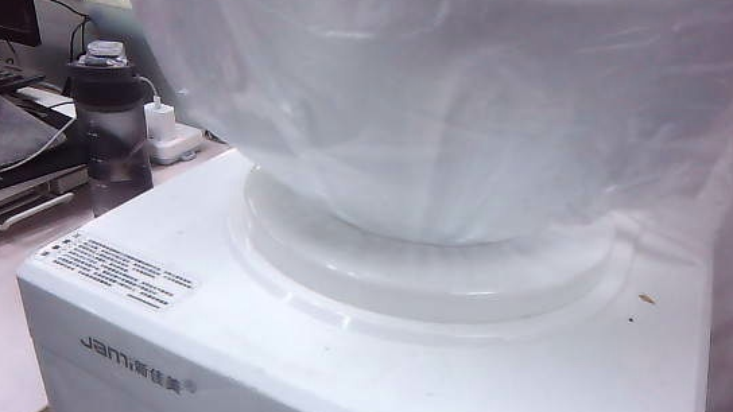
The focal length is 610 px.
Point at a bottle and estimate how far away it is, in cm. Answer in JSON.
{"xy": [107, 86], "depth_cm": 63.4}
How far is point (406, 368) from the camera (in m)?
0.247
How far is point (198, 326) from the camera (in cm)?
26.4
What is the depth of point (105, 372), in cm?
29.1
